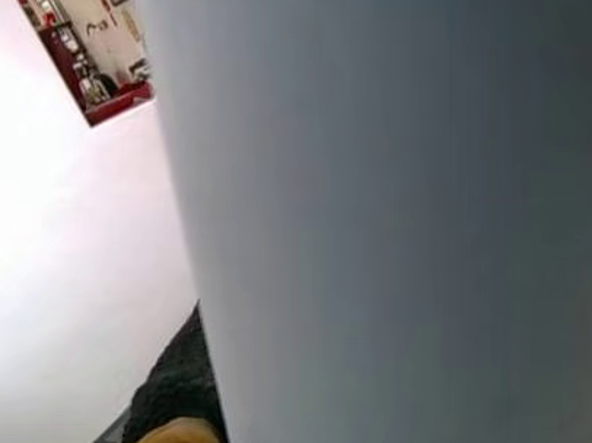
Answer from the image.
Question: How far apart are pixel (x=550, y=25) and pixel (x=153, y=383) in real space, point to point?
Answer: Around 6 cm

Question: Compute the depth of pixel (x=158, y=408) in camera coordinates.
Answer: Around 7 cm

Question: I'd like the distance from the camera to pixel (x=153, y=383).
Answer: Around 7 cm

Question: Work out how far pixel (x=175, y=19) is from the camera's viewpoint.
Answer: Around 5 cm

